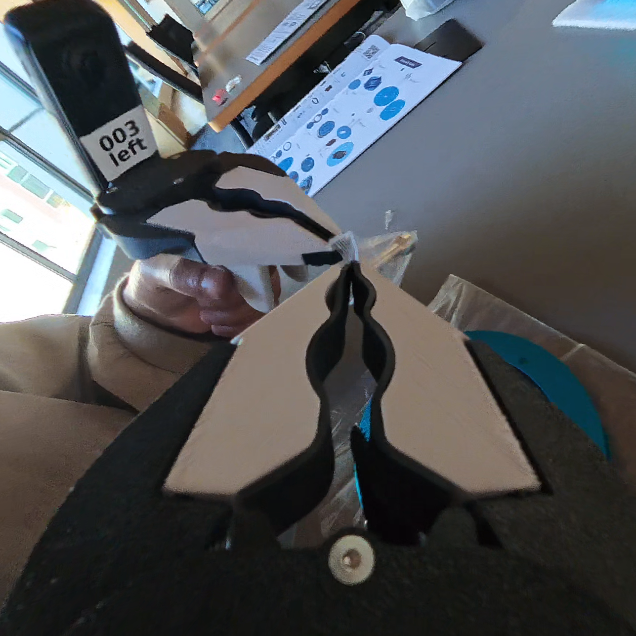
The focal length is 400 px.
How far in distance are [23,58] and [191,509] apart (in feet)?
0.730

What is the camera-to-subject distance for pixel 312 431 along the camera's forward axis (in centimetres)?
7.4

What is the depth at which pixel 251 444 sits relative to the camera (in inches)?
2.88

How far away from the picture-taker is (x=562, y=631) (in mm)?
44

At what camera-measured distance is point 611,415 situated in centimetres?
17.1

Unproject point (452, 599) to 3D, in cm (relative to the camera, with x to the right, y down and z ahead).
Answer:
(1.7, 3.4, 4.7)

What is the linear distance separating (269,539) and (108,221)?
0.198 metres

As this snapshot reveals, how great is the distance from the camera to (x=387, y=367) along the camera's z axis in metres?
0.089

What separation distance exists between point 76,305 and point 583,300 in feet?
9.923

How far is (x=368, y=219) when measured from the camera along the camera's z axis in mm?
378

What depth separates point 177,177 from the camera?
0.225 metres

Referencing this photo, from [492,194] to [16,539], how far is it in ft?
1.278

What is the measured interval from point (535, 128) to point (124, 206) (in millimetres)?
300

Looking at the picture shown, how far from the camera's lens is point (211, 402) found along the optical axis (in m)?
0.082

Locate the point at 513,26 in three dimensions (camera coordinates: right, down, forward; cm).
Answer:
(21.1, -31.2, 39.6)

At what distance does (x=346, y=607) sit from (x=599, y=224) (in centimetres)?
25.7

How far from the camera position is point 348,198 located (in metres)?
0.424

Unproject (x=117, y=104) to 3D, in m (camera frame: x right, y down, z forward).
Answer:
(-0.105, -0.115, 0.221)
